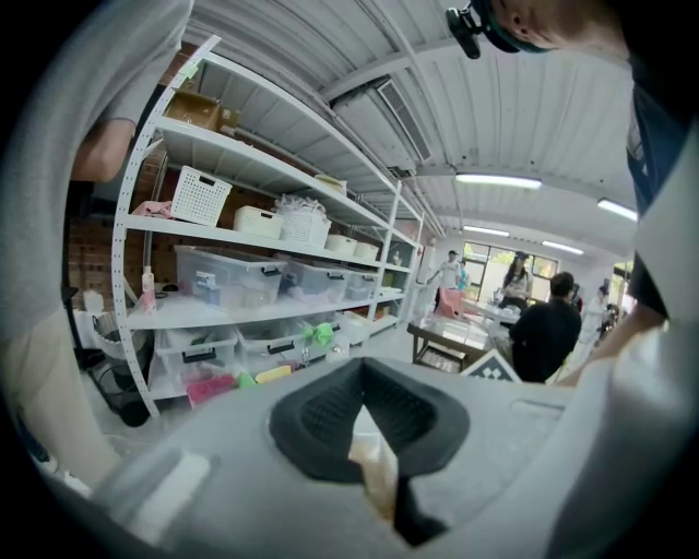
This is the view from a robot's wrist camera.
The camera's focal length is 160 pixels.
> Point (280, 289) is how far from the camera, in inches? Return JSON.
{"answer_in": 51.7}
> Point (460, 144) and point (453, 334): which of them is farther from the lens? Return JSON.
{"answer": "point (460, 144)"}
> I'm checking: point (288, 145) further than 90 inches from the camera? Return JSON.
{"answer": false}
> Could you estimate how far point (463, 340) is from the camera, in inches? Return JSON.
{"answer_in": 35.9}
> Give me the range from the camera to point (292, 130). [inches] Return JSON.
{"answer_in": 35.8}
> Find the distance between point (386, 174) and the camera. [inches] Return JSON.
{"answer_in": 91.9}
